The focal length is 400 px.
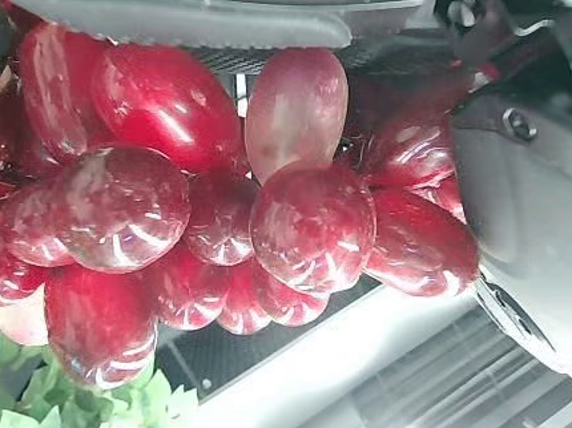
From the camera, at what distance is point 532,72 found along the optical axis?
5.9cm

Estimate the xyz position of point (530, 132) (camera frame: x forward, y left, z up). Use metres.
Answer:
(0.062, -0.038, 0.013)

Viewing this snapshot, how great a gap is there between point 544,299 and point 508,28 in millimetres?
55

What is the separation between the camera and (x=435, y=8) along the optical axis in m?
0.06

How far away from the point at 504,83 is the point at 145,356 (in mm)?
93

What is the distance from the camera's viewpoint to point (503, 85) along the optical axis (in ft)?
0.21

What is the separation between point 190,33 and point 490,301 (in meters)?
0.09

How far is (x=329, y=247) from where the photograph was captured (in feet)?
0.24

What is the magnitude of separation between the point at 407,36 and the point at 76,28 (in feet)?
0.18

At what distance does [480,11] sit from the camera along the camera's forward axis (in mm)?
59

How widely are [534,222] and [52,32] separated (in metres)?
0.10

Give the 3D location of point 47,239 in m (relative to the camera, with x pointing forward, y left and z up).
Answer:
(0.080, 0.047, -0.005)

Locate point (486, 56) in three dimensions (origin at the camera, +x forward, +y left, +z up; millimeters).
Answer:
(64, -32, 25)

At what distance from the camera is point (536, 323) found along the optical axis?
3.55 inches

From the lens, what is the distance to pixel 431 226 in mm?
87

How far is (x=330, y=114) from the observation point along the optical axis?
77mm

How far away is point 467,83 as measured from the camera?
0.08m
